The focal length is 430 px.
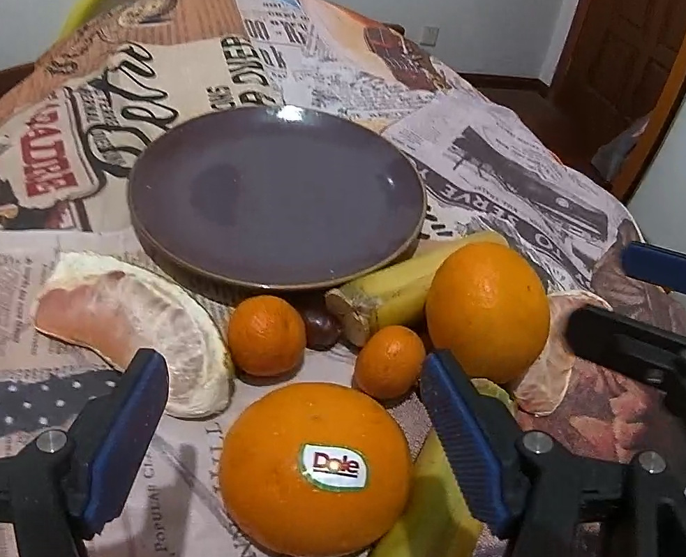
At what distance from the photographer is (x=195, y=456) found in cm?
15.7

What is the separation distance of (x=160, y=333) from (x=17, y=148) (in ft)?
0.74

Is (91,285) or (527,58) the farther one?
(527,58)

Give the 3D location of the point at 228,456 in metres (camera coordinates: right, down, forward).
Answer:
(-0.036, 0.059, 0.127)

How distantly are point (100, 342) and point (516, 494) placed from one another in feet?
0.59

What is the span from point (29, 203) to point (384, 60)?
1.549ft

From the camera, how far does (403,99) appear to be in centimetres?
43.4

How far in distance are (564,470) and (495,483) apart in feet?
0.04

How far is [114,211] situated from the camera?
0.793ft

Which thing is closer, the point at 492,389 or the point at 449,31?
the point at 492,389

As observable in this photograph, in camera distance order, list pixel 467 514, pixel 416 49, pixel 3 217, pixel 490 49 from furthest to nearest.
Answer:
pixel 490 49
pixel 416 49
pixel 3 217
pixel 467 514

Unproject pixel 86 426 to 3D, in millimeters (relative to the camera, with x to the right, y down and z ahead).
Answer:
(-53, 33, 75)

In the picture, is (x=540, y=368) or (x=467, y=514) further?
(x=540, y=368)

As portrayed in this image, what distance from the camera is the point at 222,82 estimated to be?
0.40 m

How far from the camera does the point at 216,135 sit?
0.989 ft

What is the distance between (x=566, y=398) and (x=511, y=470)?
0.523 feet

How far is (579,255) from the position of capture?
0.32 metres

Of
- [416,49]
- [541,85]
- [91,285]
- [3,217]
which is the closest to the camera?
[91,285]

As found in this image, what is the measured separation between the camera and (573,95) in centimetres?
189.8

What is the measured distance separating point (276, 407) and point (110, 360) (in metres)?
0.09

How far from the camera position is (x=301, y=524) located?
0.11m

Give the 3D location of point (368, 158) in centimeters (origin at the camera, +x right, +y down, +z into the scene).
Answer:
(2.0, -8.9, 31.3)

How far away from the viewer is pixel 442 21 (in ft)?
5.34
